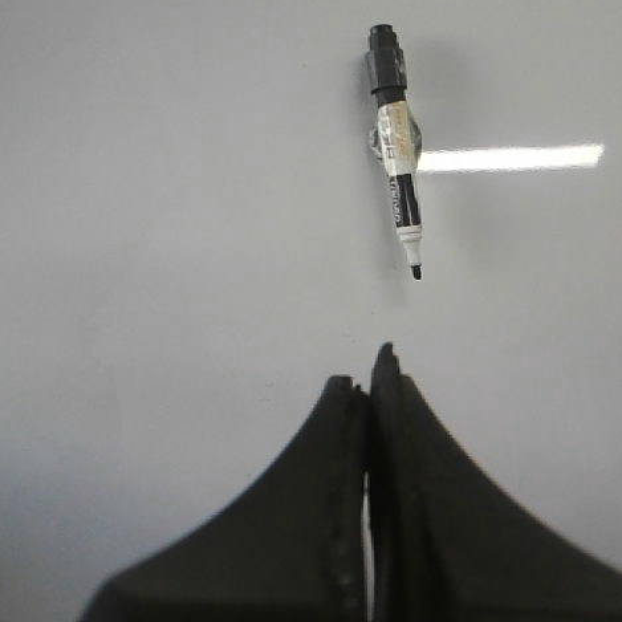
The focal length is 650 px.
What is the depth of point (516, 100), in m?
0.37
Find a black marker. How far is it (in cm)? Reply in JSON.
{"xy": [399, 137], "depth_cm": 35.0}
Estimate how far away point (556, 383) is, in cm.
39.0
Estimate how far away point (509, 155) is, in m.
0.38
